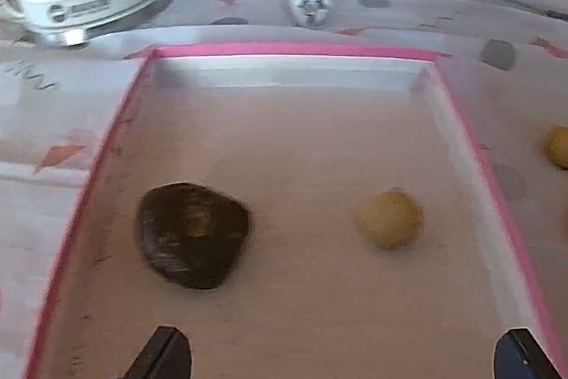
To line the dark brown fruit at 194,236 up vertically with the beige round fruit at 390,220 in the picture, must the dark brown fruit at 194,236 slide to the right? yes
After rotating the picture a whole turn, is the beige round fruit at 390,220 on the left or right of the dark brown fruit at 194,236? right
